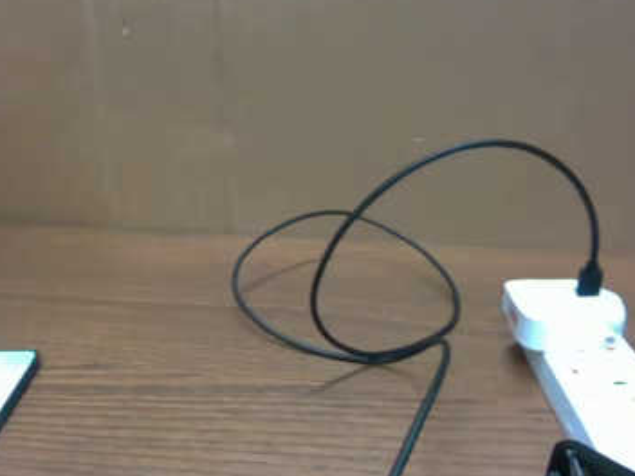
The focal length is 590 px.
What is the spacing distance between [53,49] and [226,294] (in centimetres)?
32.7

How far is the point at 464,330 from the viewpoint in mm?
474

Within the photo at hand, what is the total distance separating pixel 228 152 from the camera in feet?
2.026

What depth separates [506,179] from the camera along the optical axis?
1.952 ft

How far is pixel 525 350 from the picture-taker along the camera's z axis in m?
0.436

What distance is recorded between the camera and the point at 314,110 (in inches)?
23.23

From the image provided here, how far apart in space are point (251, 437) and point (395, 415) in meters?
0.094

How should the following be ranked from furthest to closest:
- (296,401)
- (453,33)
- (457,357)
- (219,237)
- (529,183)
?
(219,237) → (529,183) → (453,33) → (457,357) → (296,401)

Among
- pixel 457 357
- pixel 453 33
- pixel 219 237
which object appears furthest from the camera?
pixel 219 237

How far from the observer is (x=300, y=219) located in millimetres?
636

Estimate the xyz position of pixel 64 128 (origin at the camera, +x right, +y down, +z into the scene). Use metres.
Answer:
(-0.283, -0.122, 0.632)

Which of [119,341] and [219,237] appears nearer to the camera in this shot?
[119,341]

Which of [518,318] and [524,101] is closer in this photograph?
[518,318]

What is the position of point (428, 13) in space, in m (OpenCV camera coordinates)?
(0.099, -0.202, 0.544)

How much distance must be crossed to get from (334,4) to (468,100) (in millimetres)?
154

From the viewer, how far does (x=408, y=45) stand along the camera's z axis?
557 millimetres

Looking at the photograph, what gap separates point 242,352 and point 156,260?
19.4 cm

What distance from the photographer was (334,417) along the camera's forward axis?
37.6 cm

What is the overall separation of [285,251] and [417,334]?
0.191 meters

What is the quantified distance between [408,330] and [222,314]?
6.04 inches

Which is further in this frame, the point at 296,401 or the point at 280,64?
the point at 280,64

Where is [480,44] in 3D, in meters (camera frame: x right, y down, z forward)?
(0.146, -0.175, 0.549)

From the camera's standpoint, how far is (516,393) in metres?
0.402
